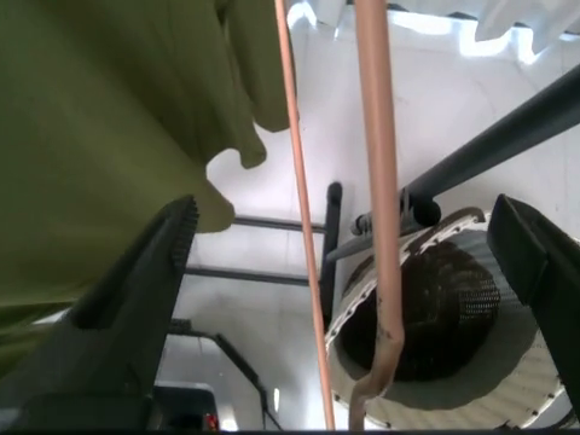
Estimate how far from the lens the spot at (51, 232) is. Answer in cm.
30.4 cm

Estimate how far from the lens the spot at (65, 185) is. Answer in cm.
29.0 cm

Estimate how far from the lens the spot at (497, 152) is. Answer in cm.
21.0 cm

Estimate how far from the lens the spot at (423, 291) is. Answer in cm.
102.5 cm

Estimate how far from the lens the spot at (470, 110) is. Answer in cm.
112.8 cm

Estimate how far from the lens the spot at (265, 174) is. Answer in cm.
108.3 cm

